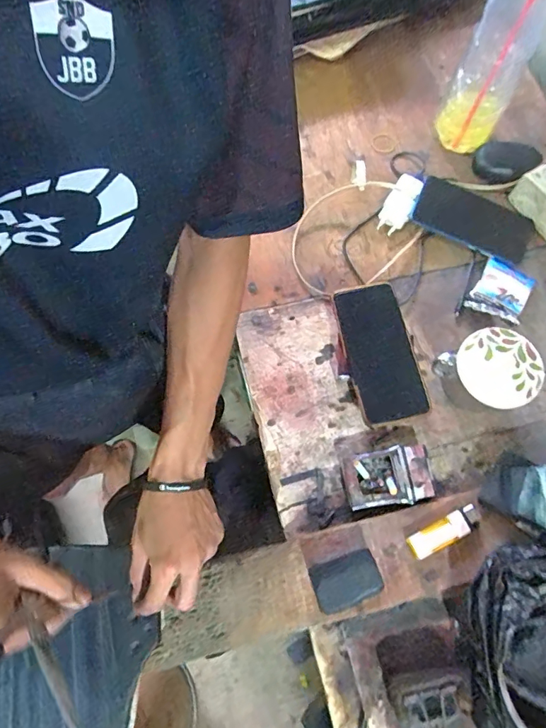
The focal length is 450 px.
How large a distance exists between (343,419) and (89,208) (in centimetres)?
37.5

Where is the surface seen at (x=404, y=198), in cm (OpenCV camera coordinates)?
(18.0, -22.5, 61.6)

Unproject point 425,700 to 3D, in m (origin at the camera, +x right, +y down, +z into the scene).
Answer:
(0.145, 0.320, 0.430)

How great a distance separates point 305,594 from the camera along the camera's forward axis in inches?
18.61

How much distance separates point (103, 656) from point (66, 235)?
0.408 m

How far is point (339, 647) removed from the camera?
0.469m

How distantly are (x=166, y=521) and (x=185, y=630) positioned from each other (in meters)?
0.133

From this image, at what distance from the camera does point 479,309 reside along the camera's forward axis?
0.560 meters

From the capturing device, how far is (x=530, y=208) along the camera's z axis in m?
0.604

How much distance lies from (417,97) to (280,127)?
1.619 ft

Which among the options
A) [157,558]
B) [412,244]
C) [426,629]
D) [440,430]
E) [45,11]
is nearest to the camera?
[45,11]

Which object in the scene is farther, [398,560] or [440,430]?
[440,430]

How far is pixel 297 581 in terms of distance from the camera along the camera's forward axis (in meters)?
0.478

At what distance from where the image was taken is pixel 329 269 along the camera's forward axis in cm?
61.0

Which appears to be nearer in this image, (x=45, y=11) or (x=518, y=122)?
(x=45, y=11)

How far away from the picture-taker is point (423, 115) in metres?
0.688

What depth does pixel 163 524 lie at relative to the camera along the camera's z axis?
1.396ft

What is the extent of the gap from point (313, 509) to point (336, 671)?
15.9cm

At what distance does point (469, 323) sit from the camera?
558 millimetres

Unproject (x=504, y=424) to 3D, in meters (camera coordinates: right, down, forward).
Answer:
(0.272, 0.071, 0.531)

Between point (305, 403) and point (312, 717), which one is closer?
point (305, 403)

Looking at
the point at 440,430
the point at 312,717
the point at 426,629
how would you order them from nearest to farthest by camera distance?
1. the point at 426,629
2. the point at 440,430
3. the point at 312,717
